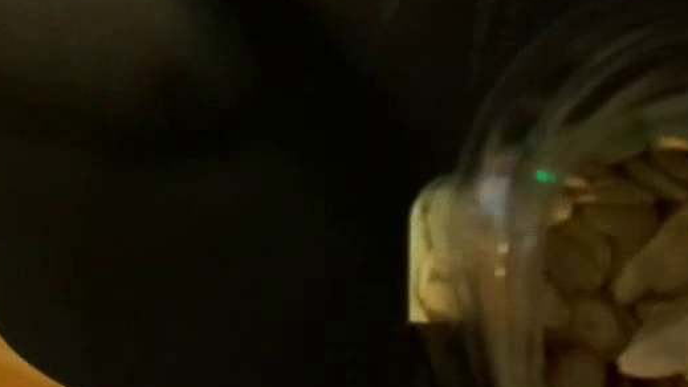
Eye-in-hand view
How far is the spot at (406, 60) from where the picture was taken in millimeters? Roughly is fine.

448 millimetres

Using depth, how far is the spot at (232, 176) from the spot at (399, 316) in millimeters? Roughly is fine.

124 millimetres

The spot at (362, 272) from the spot at (194, 70), distance in millimeters? Roughly is fine.

145 millimetres

Can you measure the spot at (447, 170) to the spot at (406, 60) in millimeters? Roughly is fine.

61 millimetres

